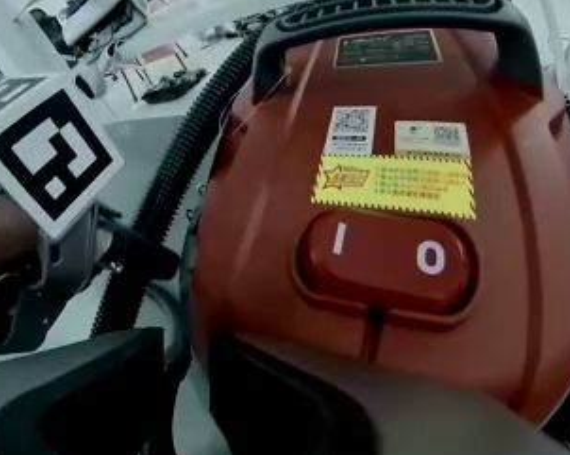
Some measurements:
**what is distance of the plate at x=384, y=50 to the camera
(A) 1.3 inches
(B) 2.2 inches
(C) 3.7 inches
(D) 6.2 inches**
D

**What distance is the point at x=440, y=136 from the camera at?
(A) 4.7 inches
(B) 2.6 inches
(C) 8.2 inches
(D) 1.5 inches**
A

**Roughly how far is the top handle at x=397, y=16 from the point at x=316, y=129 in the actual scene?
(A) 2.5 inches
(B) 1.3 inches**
A

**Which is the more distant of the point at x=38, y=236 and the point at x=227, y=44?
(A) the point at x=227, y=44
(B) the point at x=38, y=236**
A

